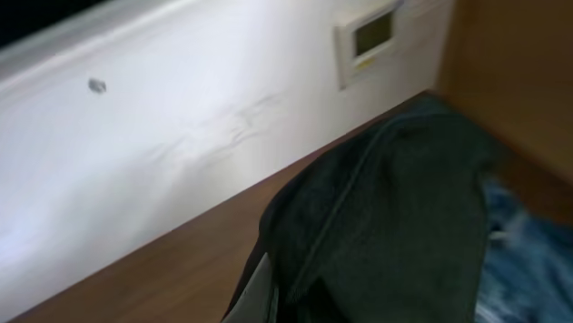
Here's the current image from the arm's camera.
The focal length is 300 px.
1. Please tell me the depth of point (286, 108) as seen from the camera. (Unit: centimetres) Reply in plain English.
53.2cm, roughly.
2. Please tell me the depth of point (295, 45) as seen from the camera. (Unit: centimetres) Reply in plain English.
45.2cm, roughly.
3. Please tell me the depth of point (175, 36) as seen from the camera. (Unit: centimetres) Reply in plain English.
36.8cm, roughly.
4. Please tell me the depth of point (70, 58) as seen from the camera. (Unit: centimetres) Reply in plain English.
33.5cm, roughly.
